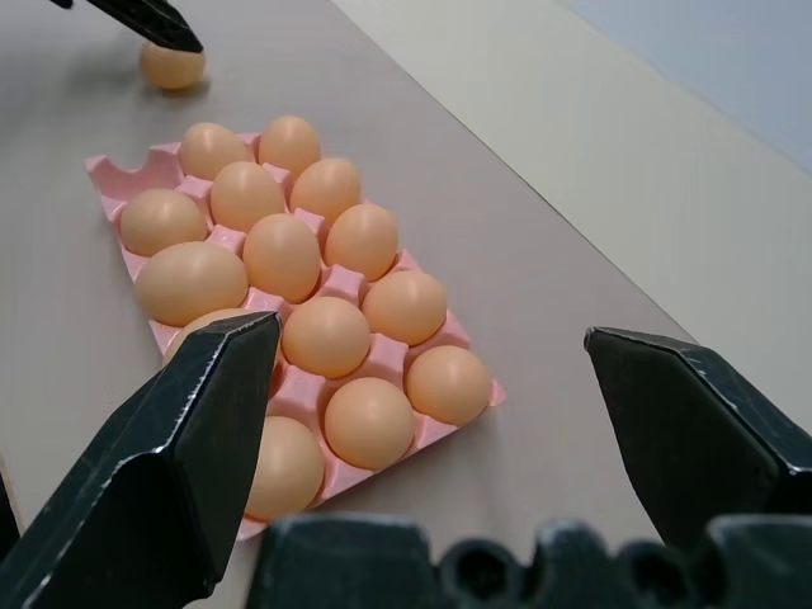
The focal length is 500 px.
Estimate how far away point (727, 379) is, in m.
0.068
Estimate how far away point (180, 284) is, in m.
0.218
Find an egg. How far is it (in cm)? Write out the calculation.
Position in the image: (193, 279)
Endpoints: (137, 299), (241, 263)
Size in the image = √((241 - 137)² + (299 - 263)²) = 110 px
Actual size ≈ 4.8 cm
Depth = focal length · actual size / size in the image = 500 · 4.8 / 110 = 21.8 cm
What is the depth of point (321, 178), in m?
0.293
